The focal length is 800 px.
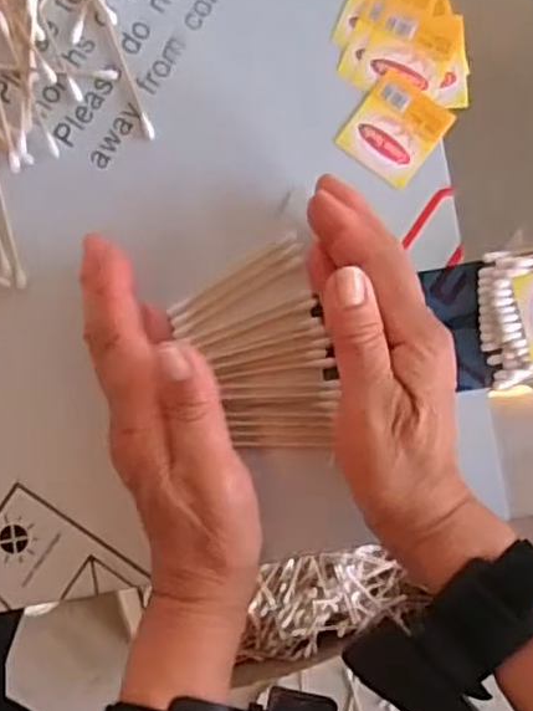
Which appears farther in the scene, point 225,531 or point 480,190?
point 480,190

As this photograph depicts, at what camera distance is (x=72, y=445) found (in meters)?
0.389

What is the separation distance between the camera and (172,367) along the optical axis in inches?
12.02

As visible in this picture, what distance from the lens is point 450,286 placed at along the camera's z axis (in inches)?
15.14

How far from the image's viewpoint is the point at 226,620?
316mm

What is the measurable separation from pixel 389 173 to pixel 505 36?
0.084 meters

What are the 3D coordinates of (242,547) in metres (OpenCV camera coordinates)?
(-0.009, 0.077, 0.318)

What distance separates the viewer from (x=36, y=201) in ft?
1.288

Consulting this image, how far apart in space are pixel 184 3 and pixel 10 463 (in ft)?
0.773

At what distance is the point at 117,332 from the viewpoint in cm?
32.5

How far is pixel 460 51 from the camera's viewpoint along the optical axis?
1.277ft

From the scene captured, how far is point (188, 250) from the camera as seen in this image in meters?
0.388

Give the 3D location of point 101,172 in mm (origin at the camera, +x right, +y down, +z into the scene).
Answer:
(-79, -87, 395)

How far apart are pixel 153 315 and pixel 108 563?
0.121 meters

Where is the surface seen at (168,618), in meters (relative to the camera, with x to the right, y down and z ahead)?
(-0.038, 0.103, 0.310)

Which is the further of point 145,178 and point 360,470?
point 145,178

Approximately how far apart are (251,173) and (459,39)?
4.60 inches

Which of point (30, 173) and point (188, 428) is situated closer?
point (188, 428)

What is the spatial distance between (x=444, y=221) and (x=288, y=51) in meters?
0.110

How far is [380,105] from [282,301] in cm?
10.4

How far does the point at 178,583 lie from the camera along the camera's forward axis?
311mm
